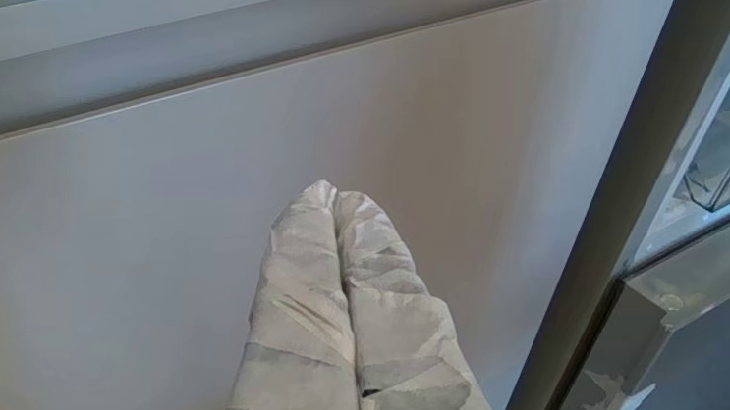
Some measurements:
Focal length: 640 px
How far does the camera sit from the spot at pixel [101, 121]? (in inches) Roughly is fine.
10 inches

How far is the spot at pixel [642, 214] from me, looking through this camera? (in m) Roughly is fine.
0.60 meters

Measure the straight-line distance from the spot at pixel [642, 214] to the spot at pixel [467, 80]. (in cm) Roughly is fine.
30 centimeters

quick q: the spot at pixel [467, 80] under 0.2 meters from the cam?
no

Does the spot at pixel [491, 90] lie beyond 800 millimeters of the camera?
no

